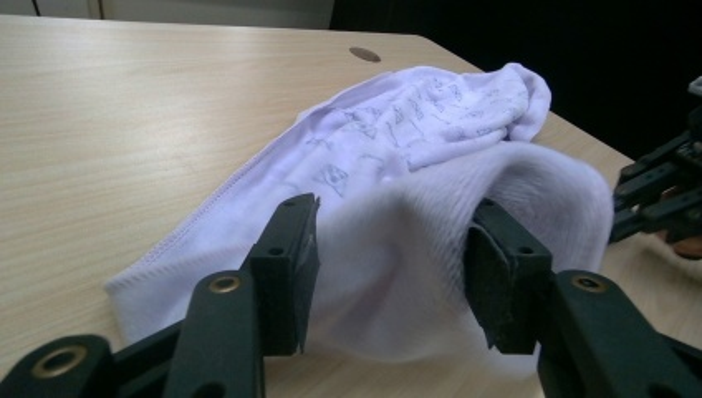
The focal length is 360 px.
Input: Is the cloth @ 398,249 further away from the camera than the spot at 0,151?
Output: No
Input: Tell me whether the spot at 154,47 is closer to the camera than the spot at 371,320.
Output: No
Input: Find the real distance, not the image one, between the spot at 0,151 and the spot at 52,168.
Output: 1.2 in
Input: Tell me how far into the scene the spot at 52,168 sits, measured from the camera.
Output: 8.3 in
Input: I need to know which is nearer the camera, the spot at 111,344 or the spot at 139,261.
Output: The spot at 111,344
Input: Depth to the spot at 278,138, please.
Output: 11.0 in
